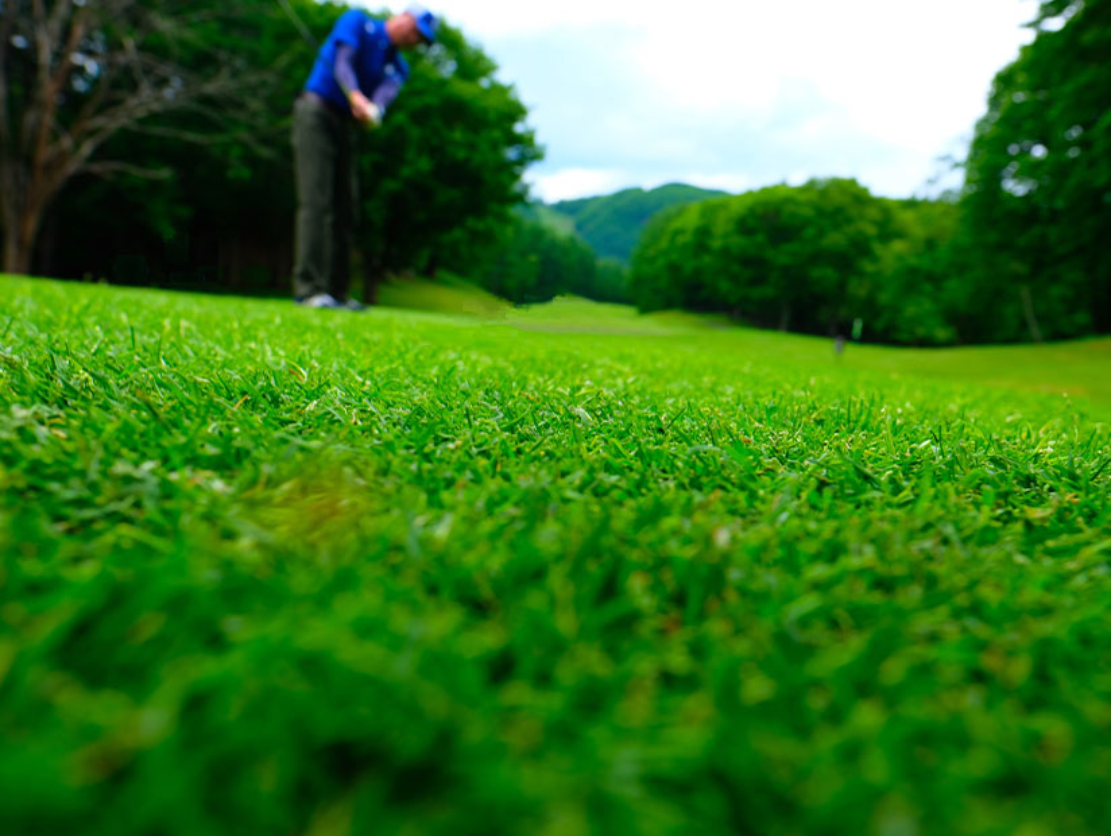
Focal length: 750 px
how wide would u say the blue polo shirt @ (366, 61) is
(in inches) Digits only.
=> 20.8
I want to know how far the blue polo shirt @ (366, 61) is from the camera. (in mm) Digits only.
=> 4035
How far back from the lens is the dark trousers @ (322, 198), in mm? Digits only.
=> 3993
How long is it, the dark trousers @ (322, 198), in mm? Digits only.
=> 1032
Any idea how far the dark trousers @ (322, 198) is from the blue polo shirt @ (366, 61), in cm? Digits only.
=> 78.9
